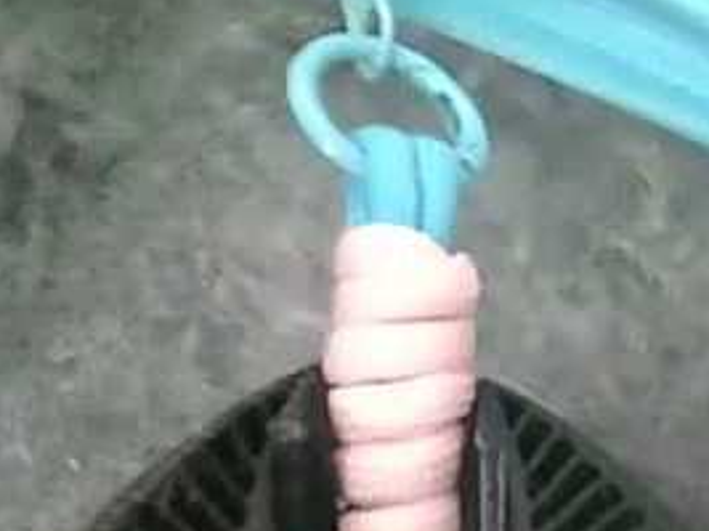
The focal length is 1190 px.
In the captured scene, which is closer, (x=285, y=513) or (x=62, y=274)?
(x=285, y=513)

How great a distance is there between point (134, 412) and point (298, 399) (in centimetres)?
10.2

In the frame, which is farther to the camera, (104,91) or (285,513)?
(104,91)

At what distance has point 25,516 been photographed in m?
0.220

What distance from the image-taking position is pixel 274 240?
22.9 centimetres

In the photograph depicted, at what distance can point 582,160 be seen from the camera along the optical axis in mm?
237

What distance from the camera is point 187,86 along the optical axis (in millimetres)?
231

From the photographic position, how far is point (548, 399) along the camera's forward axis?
23.0 centimetres

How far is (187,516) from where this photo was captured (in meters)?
0.110

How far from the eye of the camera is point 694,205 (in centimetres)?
23.8

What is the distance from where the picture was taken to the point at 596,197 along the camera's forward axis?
0.775 ft

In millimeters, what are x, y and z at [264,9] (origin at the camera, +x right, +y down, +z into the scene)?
(-17, -50, 234)

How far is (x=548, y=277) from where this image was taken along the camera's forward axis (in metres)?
0.233

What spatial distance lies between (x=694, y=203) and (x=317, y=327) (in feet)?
0.264

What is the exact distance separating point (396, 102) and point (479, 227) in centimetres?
2.9

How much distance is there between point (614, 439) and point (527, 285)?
0.114ft

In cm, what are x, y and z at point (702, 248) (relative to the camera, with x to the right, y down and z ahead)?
(7.0, -0.3, 23.7)

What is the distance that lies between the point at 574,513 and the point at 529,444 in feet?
0.051

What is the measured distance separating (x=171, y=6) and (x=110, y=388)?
0.239 feet

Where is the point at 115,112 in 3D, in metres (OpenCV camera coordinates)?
(-0.044, -0.029, 0.229)
